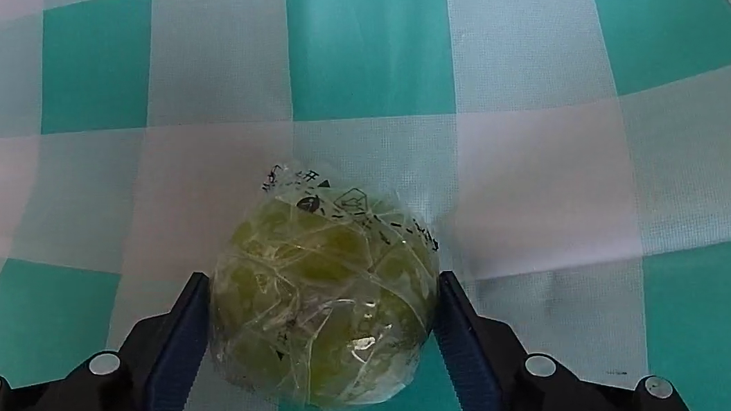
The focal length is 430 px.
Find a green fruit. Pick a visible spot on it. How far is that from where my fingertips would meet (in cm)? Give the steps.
Where the fingertips would meet: at (326, 293), depth ≈ 12.9 cm
Green fruit: at (321, 285), depth ≈ 8.8 cm
Forward = object depth - fingertip depth = 8.8 - 12.9 = -4.1 cm
Right of the fingertips ≈ -0.1 cm
Down from the fingertips ≈ -1.4 cm
Distance = sqrt(forward^2 + right^2 + down^2) = sqrt((-4.1)^2 + (-0.1)^2 + (-1.4)^2) = 4.3 cm
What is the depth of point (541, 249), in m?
0.111
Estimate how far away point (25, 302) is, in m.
0.123
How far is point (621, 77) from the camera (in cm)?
11.4
